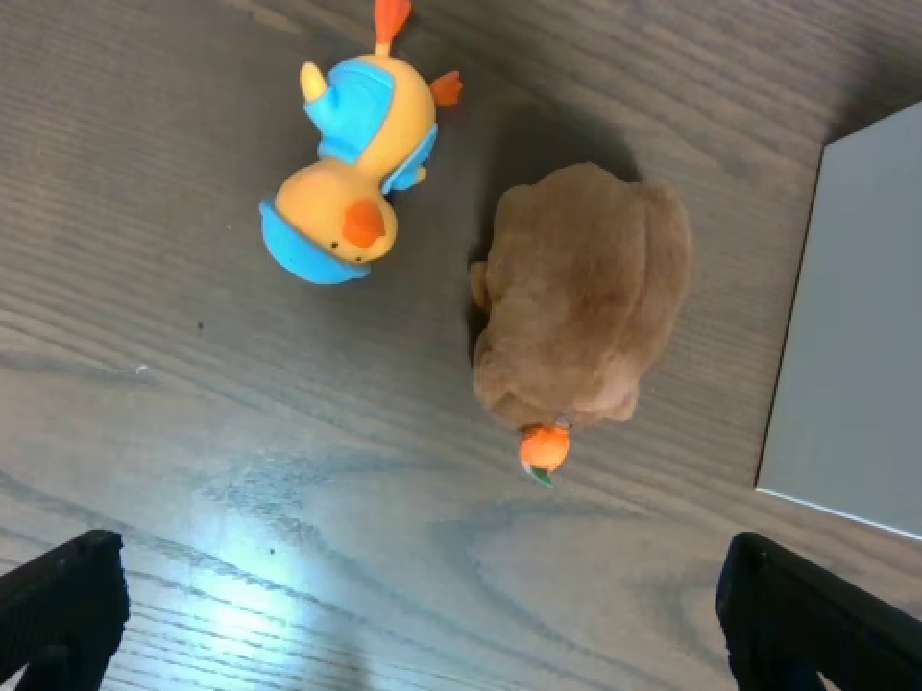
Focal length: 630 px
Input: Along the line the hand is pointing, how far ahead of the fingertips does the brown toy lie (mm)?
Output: It's 143 millimetres.
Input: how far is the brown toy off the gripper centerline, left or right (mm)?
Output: Close to 61 millimetres right.
